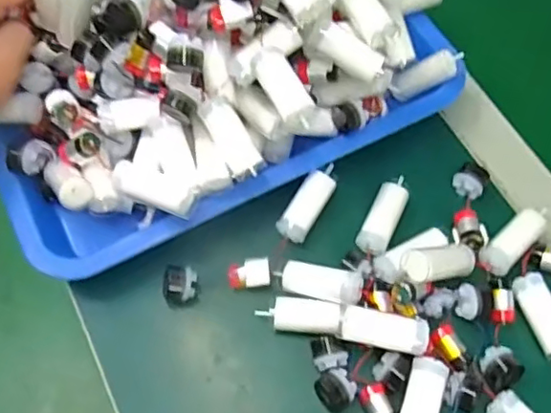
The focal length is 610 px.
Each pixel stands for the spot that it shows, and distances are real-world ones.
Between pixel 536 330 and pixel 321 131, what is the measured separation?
18.9 cm

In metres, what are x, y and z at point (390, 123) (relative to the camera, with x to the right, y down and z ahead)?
(0.079, -0.057, 0.417)

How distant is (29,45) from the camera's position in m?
0.41

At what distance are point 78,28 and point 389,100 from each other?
219 millimetres

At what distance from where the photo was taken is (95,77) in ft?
1.30

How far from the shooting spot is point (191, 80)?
1.239 ft

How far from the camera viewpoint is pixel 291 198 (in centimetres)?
41.2

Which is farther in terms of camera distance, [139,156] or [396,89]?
[396,89]

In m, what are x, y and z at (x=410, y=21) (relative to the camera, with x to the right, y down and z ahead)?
(0.101, -0.138, 0.452)

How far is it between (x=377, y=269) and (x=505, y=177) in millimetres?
124

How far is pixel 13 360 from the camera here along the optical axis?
1.10m

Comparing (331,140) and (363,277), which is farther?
(331,140)

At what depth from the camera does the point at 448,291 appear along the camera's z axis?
37.9 centimetres

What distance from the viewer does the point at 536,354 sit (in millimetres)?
375

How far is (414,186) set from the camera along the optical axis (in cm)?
43.3

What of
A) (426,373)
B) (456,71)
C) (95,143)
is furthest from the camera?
(456,71)

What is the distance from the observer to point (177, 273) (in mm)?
390

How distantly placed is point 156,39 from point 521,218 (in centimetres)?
26.2

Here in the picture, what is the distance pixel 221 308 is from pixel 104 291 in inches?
3.05

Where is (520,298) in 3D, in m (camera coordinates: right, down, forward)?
(0.155, 0.058, 0.380)

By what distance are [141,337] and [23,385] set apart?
32.73 inches

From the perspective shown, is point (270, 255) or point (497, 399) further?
point (270, 255)

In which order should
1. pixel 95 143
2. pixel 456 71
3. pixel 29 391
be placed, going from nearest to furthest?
1. pixel 95 143
2. pixel 456 71
3. pixel 29 391
